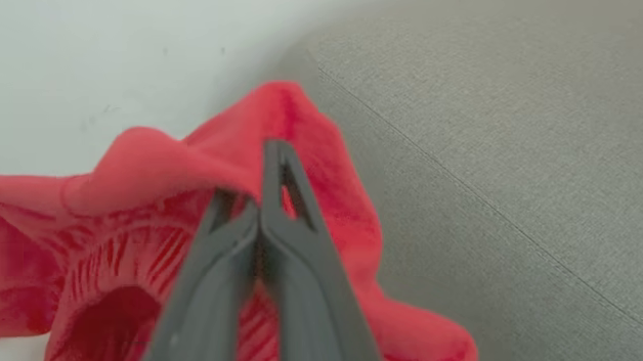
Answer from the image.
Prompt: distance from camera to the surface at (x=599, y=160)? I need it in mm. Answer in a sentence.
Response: The surface at (x=599, y=160) sits 531 mm from the camera.

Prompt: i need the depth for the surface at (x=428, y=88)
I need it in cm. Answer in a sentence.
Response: The depth of the surface at (x=428, y=88) is 57.9 cm.

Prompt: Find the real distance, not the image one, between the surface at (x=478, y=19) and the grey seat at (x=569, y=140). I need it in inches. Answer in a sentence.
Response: Taking depth into account, the surface at (x=478, y=19) and the grey seat at (x=569, y=140) are 9.6 in apart.

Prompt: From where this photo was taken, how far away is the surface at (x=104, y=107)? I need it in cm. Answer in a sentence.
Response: The surface at (x=104, y=107) lies at roughly 61.3 cm from the camera.

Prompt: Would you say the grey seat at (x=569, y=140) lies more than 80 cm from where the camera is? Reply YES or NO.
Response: NO

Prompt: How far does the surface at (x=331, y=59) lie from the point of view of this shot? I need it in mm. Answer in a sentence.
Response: Looking through the camera, the surface at (x=331, y=59) is about 610 mm away.

